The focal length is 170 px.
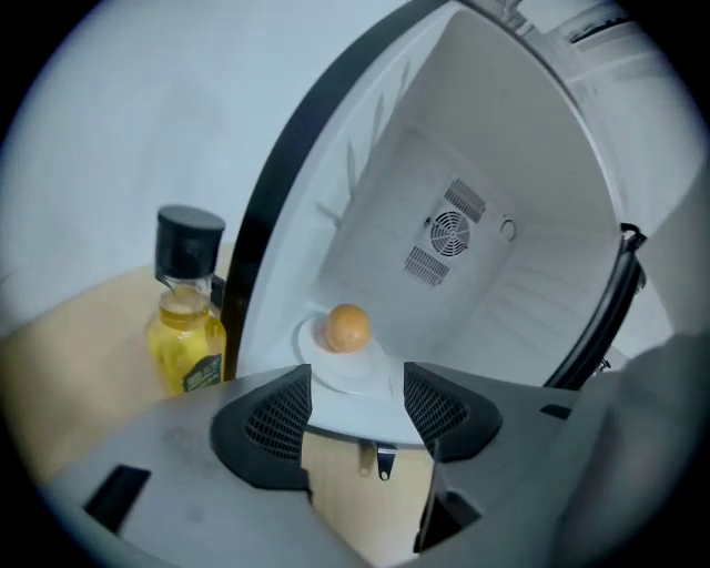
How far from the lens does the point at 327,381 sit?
17.8cm

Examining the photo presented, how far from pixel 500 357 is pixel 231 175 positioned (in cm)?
69.6

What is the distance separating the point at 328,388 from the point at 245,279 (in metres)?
0.156

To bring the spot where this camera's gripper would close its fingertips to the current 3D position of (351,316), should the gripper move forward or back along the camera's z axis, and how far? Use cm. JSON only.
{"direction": "forward", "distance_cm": 11.8}

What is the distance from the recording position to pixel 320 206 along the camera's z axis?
3.99 inches

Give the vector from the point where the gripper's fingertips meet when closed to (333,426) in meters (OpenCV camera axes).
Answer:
(-0.031, 0.091, 0.027)

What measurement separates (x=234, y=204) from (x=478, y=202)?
600 millimetres

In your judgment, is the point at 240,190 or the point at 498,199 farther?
the point at 240,190

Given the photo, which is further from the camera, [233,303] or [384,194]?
[384,194]

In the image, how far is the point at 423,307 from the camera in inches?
12.27

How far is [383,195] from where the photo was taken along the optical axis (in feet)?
0.803

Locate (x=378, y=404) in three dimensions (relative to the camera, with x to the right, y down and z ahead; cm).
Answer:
(2.9, 15.5, 18.5)

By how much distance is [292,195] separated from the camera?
70mm

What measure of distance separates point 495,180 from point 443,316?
0.277 meters

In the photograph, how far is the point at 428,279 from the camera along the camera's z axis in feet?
0.958

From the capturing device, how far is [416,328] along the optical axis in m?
0.328

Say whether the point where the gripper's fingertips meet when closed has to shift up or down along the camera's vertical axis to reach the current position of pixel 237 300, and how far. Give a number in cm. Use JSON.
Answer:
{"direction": "up", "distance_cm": 4.3}

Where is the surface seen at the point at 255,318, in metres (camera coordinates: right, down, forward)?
(-0.062, 0.022, 0.093)

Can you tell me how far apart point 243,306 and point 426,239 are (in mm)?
273

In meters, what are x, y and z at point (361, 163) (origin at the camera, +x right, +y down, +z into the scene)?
(0.004, -0.106, 0.130)

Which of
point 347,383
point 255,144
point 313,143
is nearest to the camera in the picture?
point 313,143

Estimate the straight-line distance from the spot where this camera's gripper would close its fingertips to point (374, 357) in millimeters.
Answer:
164

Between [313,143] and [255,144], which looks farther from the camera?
[255,144]

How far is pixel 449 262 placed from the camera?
281mm

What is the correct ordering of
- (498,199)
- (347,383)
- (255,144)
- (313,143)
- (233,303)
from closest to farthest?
(313,143), (233,303), (347,383), (498,199), (255,144)

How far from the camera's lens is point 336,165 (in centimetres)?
8.5

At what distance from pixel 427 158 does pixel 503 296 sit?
290mm
